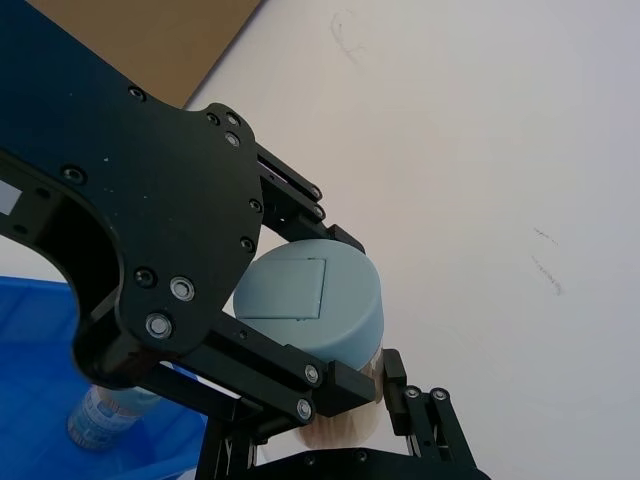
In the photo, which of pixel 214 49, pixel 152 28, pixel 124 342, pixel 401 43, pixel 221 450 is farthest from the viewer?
pixel 214 49

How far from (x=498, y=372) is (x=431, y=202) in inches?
6.76

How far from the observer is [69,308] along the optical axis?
1.139 feet

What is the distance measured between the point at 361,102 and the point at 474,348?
311 millimetres

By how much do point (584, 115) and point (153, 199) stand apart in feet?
1.266

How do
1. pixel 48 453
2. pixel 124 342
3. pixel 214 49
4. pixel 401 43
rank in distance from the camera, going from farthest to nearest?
pixel 214 49 → pixel 401 43 → pixel 48 453 → pixel 124 342

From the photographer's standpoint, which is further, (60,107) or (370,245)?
(370,245)

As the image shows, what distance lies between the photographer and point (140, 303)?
0.084m

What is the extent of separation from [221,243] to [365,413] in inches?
2.80

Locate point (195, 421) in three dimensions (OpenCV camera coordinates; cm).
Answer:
(-10.5, 15.6, 33.6)

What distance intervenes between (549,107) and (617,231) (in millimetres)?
130

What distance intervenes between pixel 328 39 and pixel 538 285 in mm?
415

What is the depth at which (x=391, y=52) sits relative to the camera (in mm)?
477

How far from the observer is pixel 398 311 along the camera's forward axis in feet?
1.305

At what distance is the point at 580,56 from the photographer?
1.179 feet

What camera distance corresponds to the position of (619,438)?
28.6cm

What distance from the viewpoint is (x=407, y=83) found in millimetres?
455

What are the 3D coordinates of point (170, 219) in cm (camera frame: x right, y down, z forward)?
(-3.8, -0.5, 10.0)

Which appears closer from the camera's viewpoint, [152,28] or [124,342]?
[124,342]

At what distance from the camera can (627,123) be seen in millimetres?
328

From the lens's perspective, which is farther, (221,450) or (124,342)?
(221,450)

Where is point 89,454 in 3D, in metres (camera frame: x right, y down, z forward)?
(-0.186, 0.174, 0.318)

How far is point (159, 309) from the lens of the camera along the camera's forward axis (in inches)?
3.40
